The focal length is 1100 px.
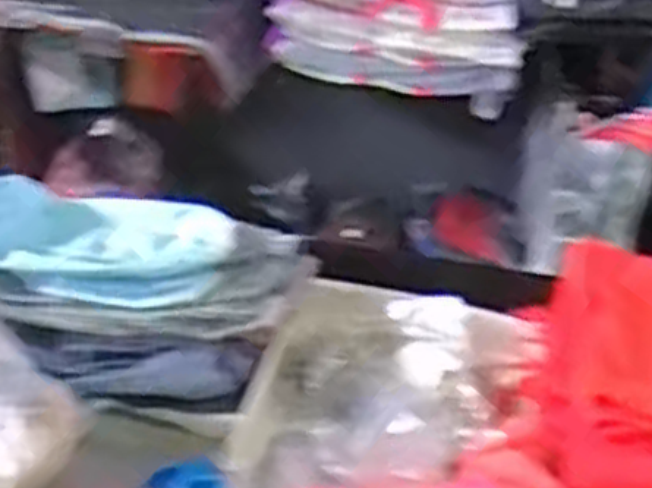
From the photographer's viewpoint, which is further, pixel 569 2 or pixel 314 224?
pixel 314 224

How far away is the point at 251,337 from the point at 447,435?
21.2 cm

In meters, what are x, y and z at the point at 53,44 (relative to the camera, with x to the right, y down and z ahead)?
(-0.510, -0.373, 2.069)

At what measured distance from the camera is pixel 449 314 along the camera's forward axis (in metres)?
1.056

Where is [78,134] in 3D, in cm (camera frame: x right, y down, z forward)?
(-50.8, -22.6, 226.8)

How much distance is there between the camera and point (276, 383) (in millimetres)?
1072

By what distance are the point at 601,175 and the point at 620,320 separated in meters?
0.806

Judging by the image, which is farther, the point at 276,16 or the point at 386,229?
the point at 386,229

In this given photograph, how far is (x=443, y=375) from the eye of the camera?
103.0 centimetres

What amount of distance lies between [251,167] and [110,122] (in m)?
0.326

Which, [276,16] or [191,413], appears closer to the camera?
[191,413]

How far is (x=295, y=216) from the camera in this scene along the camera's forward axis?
2.296 m

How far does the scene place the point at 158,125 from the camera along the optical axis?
230.1 cm

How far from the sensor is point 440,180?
229.6cm

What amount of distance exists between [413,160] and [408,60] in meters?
0.551

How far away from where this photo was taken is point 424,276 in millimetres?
1217

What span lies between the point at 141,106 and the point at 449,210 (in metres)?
0.660

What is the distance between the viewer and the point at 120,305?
3.457 ft

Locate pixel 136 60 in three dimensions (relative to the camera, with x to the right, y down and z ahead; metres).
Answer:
(-0.367, -0.356, 2.145)

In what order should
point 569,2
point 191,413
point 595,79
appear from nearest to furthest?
point 191,413 < point 569,2 < point 595,79

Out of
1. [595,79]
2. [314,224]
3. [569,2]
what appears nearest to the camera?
[569,2]

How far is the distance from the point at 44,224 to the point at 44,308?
0.121m

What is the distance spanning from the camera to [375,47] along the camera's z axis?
1.746 meters
